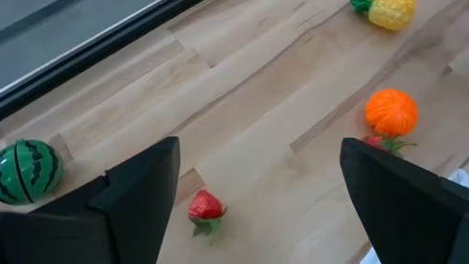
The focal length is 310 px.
Query: is the small red toy strawberry near <207, 208> on the right or left of the robot hand in this shot?
Result: Left
Query: is the toy watermelon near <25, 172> left or right of the small red toy strawberry near <207, 208> in this picture?
Result: Left
Query: In the photo, which way is toward the toy watermelon for the gripper, vertically speaking?
Result: Down
